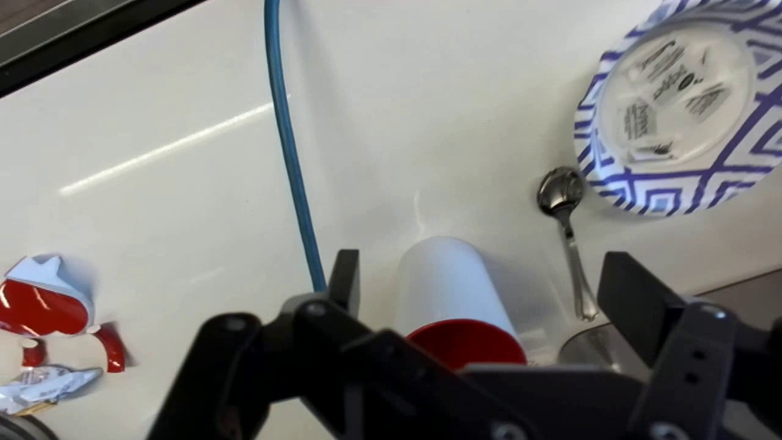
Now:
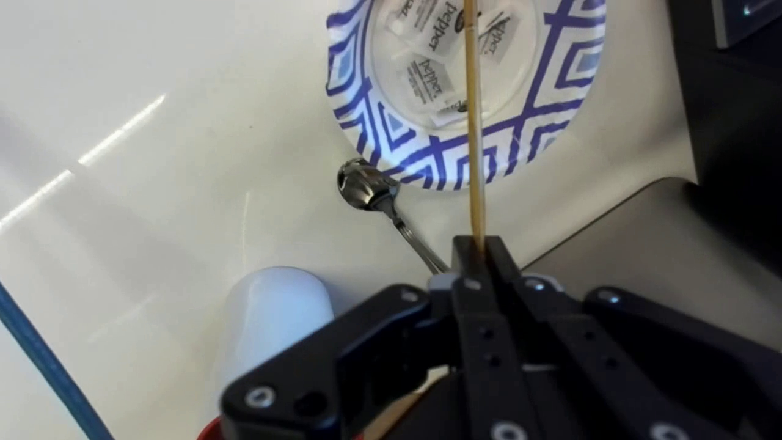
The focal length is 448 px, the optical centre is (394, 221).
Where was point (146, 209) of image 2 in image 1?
[385, 164]
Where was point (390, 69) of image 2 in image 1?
[612, 105]
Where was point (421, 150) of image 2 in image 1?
[618, 174]
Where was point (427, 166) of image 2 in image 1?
[623, 188]
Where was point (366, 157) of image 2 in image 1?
[581, 166]
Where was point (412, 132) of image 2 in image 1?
[612, 159]
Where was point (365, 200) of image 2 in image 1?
[552, 204]
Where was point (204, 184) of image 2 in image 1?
[435, 156]
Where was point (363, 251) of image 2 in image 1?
[526, 249]
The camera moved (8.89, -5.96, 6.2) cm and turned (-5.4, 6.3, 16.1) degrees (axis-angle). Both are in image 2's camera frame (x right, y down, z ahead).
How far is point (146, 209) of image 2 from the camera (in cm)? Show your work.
Same point in image 1: (385, 164)
Lens distortion: small
With the camera's turn undone = (385, 164) rotated by (5.4, -6.3, -16.1) degrees = (314, 132)
Parallax in x = 314 - 146 = 168 px
Pixels from centre = 314 - 394 = -80 px
Depth = (focal length × move right - pixels from centre × move ahead) / parallax = (448 × 8.89 - (-80) × 6.2) / 168 = (3982.72 - (-496)) / 168 = 4478.72 / 168 = 26.7 cm
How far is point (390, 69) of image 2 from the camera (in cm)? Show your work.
Same point in image 1: (612, 105)
Lens distortion: small
With the camera's turn undone = (612, 105) rotated by (5.4, -6.3, -16.1) degrees = (515, 16)
Parallax in x = 515 - 390 = 125 px
Pixels from centre = 515 - 394 = 121 px
Depth = (focal length × move right - pixels from centre × move ahead) / parallax = (448 × 8.89 - 121 × 6.2) / 125 = (3982.72 - 750.2) / 125 = 3232.52 / 125 = 25.9 cm
